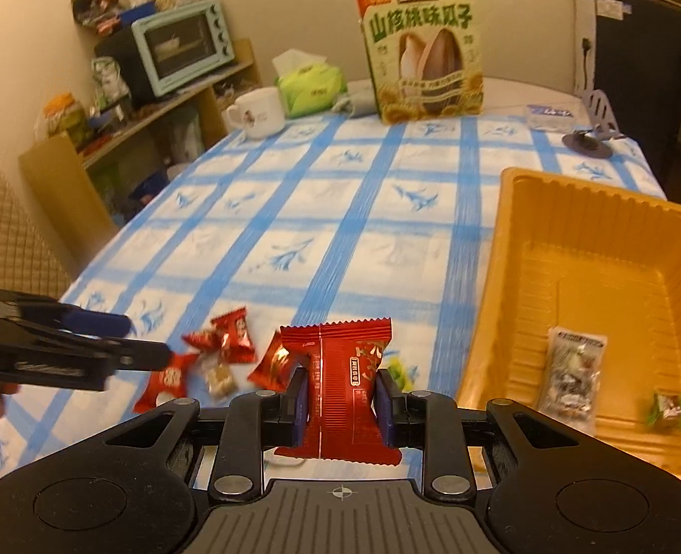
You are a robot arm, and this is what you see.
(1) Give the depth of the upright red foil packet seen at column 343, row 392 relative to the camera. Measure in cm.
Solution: 12.8 cm
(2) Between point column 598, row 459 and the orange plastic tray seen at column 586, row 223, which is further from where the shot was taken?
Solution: the orange plastic tray seen at column 586, row 223
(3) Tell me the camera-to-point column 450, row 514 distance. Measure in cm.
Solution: 4.8 cm
